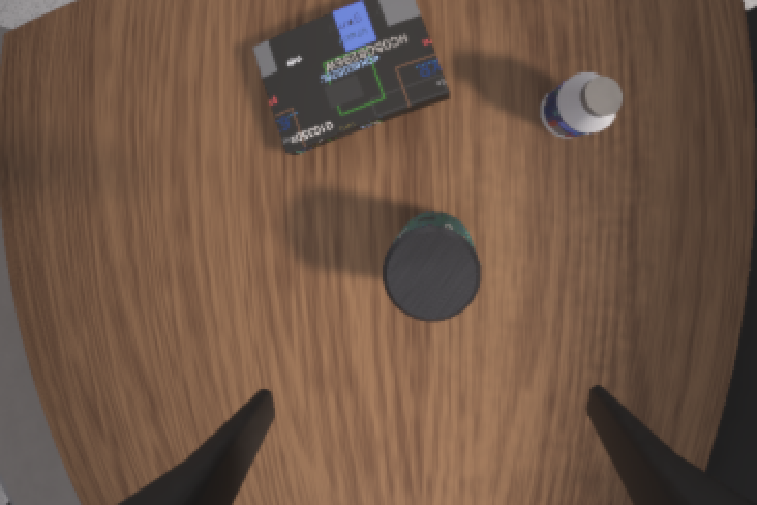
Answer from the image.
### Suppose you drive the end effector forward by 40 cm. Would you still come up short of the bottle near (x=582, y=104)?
no

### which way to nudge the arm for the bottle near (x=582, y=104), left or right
right

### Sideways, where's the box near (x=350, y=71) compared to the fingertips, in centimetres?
left: 7.1

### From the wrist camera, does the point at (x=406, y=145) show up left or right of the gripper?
left

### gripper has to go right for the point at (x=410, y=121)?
no

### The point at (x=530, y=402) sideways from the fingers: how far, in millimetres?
right: 112

